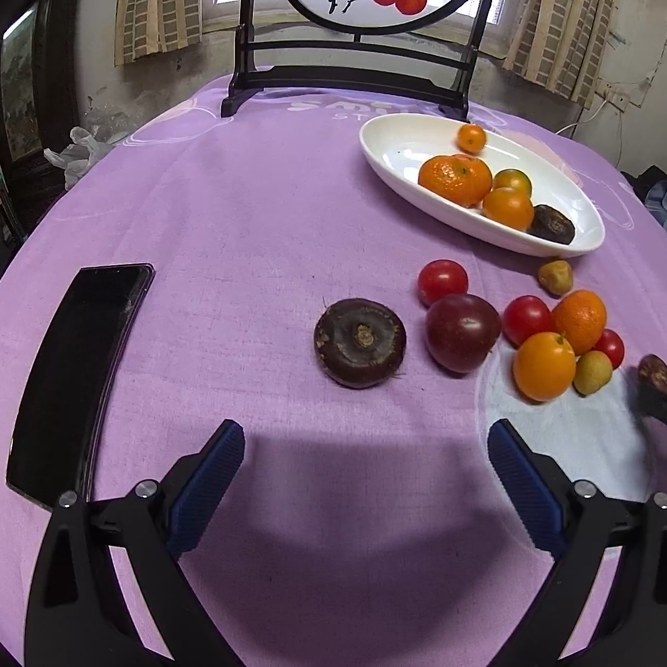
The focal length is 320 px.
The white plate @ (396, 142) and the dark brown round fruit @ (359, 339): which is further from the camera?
white plate
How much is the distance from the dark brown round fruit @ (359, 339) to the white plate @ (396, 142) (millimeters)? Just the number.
258
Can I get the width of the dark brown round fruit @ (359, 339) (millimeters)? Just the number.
42
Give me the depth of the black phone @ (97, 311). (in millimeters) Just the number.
139
